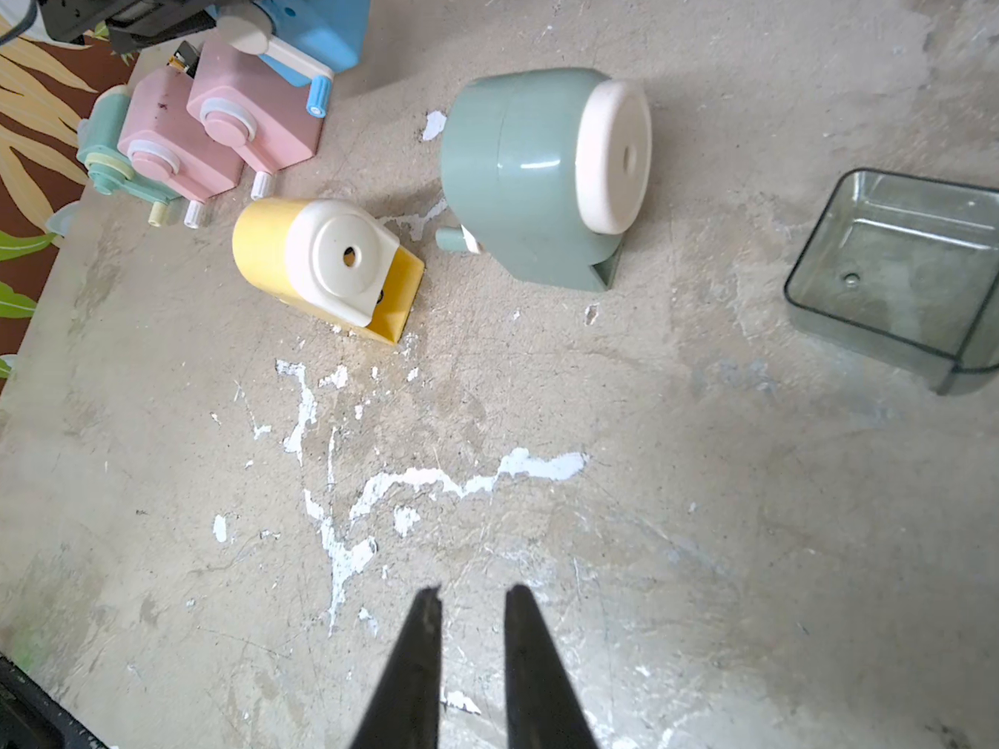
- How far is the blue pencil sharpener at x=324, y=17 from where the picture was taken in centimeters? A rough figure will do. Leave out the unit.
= 27
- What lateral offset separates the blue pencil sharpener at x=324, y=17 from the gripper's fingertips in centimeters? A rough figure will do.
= left by 8
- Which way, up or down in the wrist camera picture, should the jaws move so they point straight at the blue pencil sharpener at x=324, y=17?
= up
